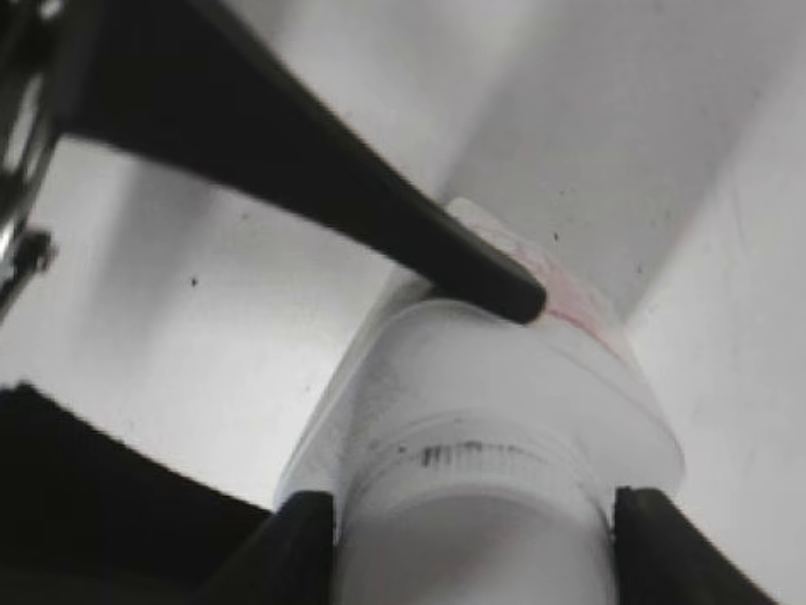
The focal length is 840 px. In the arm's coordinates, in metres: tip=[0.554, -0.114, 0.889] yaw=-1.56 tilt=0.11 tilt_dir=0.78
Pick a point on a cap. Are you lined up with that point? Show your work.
Cap: pixel (473, 599)
Spot straight below the gripper: (477, 554)
Offset right in the picture ≈ 0.001 m
Offset up in the picture ≈ 0.002 m
Picture right, in the arm's axes = (cos(yaw), sin(yaw)) = (cos(-1.56), sin(-1.56)) = (0.011, -1.000)
Picture up, in the arm's axes = (-sin(yaw), cos(yaw)) = (1.000, 0.011)
Move = offset right × picture right + offset up × picture up = 0.001 × (0.011, -1.000) + 0.002 × (1.000, 0.011) = (0.002, -0.001) m
Goal = tip + move = (0.554, -0.114) + (0.002, -0.001) = (0.556, -0.115) m
Distance to move = √(0.002² + (-0.001)²) = 0.002 m
Lined up (within 0.02 m)? 0.002 < 0.02, so yes
